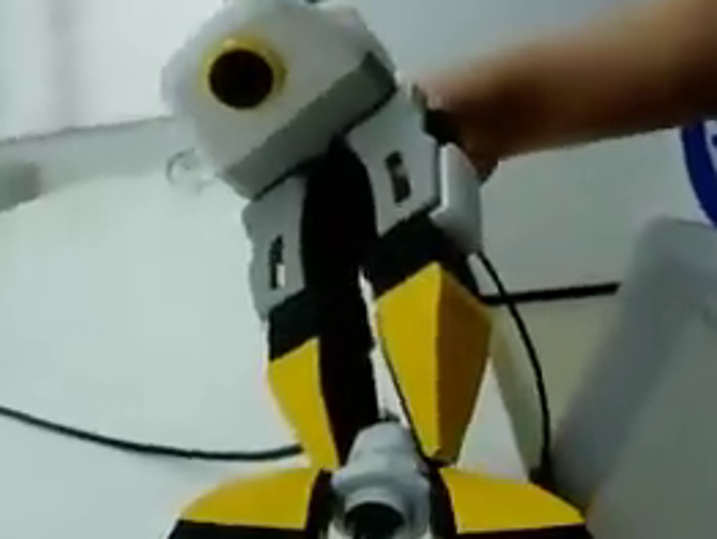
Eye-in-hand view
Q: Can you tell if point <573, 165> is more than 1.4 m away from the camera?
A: yes
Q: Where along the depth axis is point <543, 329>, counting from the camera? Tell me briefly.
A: The camera is 2.28 m from point <543, 329>.
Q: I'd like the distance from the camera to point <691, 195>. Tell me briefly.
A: I'd say 2.24 m.
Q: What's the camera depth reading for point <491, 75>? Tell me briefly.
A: That's 0.29 m.
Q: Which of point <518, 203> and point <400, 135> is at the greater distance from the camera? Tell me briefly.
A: That would be point <518, 203>.
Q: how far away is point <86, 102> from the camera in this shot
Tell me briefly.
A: Somewhere near 2.35 m.
